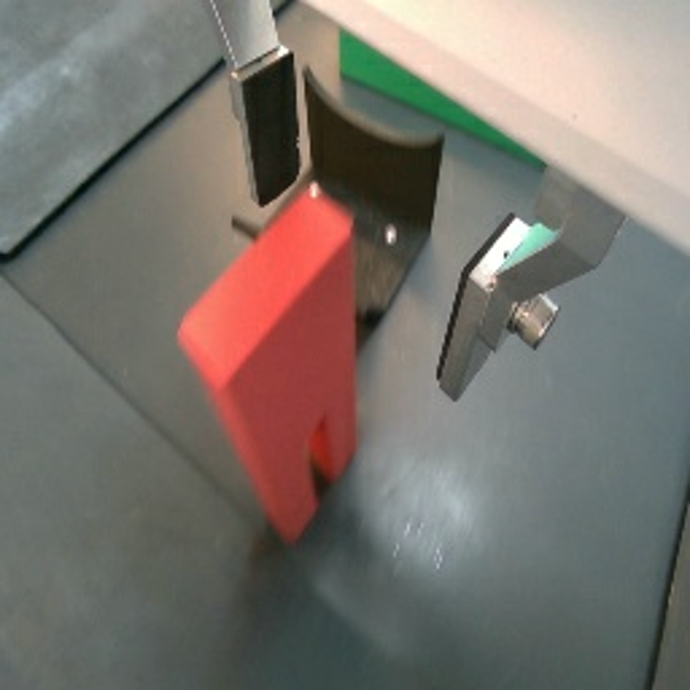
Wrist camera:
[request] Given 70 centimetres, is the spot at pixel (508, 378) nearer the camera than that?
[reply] yes
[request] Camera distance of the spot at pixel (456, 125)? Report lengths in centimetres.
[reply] 40 centimetres
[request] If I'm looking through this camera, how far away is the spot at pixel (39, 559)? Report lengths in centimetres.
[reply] 18 centimetres
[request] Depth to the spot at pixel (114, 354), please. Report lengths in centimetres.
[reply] 32 centimetres
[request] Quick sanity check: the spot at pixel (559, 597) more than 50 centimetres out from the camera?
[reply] no
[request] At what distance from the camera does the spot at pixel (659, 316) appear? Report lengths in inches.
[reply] 12 inches
